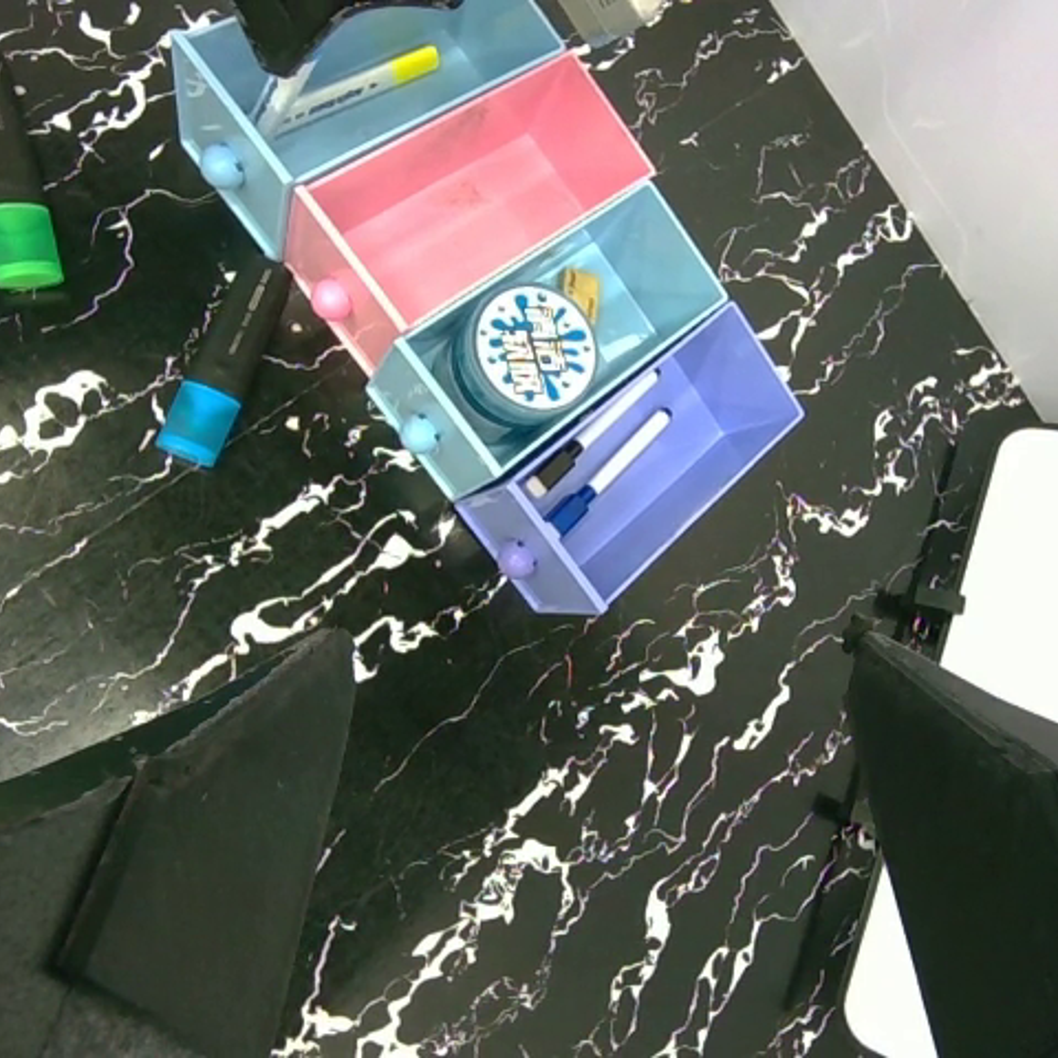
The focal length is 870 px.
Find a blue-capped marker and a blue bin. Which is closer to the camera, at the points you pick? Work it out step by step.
Blue-capped marker: pixel (214, 386), depth ≈ 39.2 cm
Blue bin: pixel (662, 287), depth ≈ 48.3 cm
Compare the depths: 39.2 < 48.3
Closer to the camera: blue-capped marker
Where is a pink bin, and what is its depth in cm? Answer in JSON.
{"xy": [406, 230], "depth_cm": 45.3}
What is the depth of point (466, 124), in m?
0.422
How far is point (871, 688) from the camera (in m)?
0.135
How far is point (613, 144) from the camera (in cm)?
44.8
